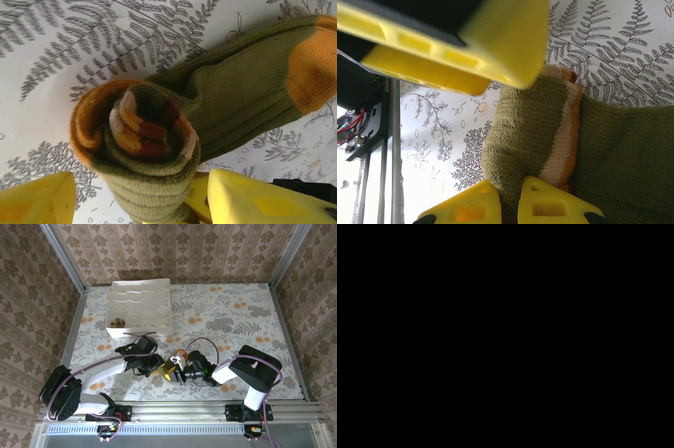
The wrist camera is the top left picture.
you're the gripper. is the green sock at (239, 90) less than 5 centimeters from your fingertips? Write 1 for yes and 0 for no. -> 0
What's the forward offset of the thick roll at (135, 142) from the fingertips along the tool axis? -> 0.6 centimeters
